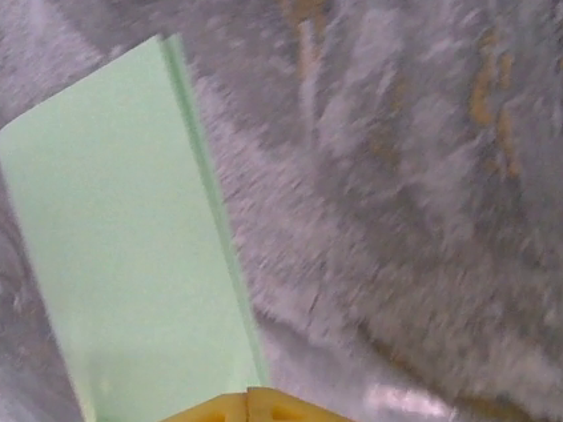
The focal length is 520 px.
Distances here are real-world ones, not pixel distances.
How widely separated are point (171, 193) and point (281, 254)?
1.41 inches

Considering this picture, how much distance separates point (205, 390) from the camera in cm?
13.8

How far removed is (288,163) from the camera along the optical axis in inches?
4.06

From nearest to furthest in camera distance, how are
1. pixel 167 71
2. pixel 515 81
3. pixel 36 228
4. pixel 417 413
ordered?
pixel 515 81 < pixel 417 413 < pixel 167 71 < pixel 36 228

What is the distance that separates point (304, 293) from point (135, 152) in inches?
2.34

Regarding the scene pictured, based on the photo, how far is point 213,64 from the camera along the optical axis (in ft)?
0.359

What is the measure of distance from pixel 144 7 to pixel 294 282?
0.072m

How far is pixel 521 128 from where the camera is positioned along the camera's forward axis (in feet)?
0.250

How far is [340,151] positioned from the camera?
3.75 inches

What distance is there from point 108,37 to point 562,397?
0.404 ft

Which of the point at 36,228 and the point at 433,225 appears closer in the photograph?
the point at 433,225

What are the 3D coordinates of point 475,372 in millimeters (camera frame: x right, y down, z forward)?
(32, 27, 88)

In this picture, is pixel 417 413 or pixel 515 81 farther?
pixel 417 413

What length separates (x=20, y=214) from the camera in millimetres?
186

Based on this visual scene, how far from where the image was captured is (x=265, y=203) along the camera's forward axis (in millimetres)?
109

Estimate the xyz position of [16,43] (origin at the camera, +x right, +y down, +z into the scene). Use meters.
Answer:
(-0.085, -0.054, 0.160)

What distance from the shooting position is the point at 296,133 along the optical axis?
0.329 feet

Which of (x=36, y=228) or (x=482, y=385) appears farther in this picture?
(x=36, y=228)

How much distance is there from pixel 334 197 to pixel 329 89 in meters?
0.020

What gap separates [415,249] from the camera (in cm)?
9.0

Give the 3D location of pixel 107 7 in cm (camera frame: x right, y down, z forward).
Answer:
(-4.4, -5.1, 12.8)

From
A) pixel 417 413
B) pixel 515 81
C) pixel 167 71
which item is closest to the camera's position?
pixel 515 81
